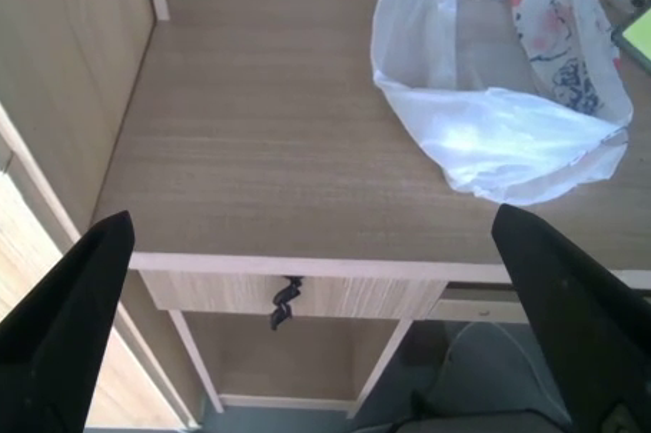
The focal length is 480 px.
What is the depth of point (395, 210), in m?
0.407
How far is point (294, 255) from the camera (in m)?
0.381
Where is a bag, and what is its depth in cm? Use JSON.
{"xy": [494, 52], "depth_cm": 51.3}
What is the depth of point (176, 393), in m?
0.764
